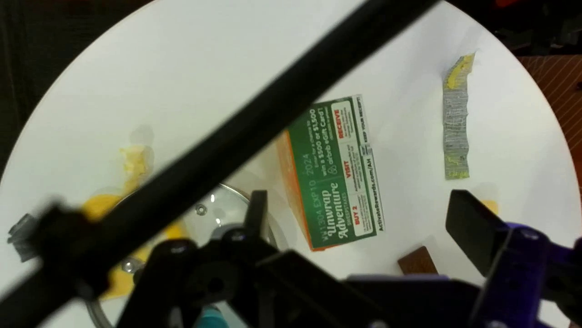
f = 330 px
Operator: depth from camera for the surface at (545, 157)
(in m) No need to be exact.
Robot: Somewhere near 0.36 m.
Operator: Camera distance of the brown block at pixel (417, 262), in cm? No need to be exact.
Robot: Roughly 35 cm.
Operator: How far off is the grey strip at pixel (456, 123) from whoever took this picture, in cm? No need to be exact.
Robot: I'd say 34 cm.
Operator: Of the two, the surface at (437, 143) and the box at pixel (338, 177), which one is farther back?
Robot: That's the surface at (437, 143).
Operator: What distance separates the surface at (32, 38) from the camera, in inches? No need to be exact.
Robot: 37 in.
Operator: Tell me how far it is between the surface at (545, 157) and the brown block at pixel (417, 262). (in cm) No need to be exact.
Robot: Just about 18 cm.
